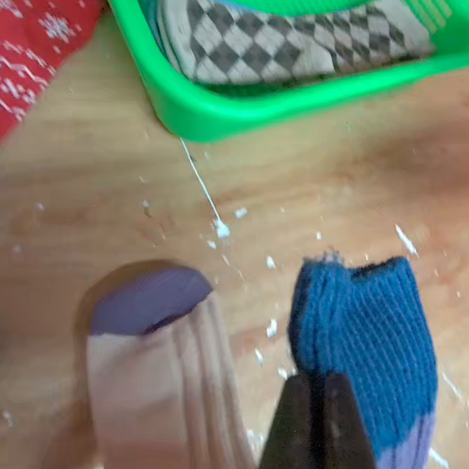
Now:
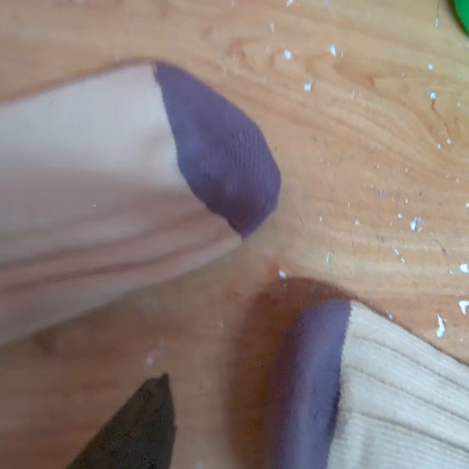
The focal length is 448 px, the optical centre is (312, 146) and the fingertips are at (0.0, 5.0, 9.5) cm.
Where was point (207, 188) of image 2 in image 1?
out of view
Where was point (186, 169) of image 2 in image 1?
out of view
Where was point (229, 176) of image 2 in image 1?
out of view
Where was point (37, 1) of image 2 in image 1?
out of view
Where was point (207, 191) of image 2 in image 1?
out of view
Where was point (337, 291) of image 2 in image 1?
[62, 406]
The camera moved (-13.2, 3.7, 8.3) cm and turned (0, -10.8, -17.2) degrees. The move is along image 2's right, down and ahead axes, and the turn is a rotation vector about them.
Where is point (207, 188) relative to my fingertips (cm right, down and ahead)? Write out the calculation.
Match in image 1: out of view, so can't triangulate
Depth by eye ≈ 16.9 cm
Right of the camera = (x - centre x) · depth / focal length = (207 - 312) · 16.9 / 448 = -4.0 cm
Down from the camera = (y - centre y) · depth / focal length = (188 - 146) · 16.9 / 448 = 1.6 cm
From the fingertips = (right, down, depth) - fingertips = (-4.0, 1.6, 16.9) - (0.0, 5.0, 9.5) = (-4.0, -3.4, 7.4) cm
If I closed now, would that point be between the fingertips? no
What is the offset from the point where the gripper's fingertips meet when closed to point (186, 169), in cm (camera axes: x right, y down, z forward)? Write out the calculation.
Match in image 1: out of view, so can't triangulate
Depth by eye ≈ 17.0 cm
Right of the camera = (x - centre x) · depth / focal length = (186 - 312) · 17.0 / 448 = -4.8 cm
Down from the camera = (y - centre y) · depth / focal length = (169 - 146) · 17.0 / 448 = 0.9 cm
From the fingertips = (right, down, depth) - fingertips = (-4.8, 0.9, 17.0) - (0.0, 5.0, 9.5) = (-4.8, -4.1, 7.5) cm
If I closed now, would that point be between the fingertips? no
